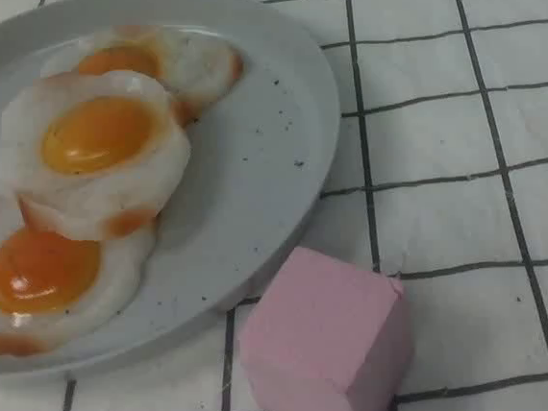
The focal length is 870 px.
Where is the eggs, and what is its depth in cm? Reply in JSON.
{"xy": [95, 142], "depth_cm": 31.3}
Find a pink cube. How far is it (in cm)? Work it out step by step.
Location: (326, 339)
Edges: (251, 310), (401, 378)
Size in pixels = √((401 - 251)² + (378 - 310)²) = 165 px
Physical size ≈ 4.6 cm
Distance from the camera = focal length × physical size / size in pixels = 870 × 4.6 / 165 = 24.3 cm
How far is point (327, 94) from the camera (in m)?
0.329
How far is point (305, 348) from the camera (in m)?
0.226
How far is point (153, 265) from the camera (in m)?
0.293
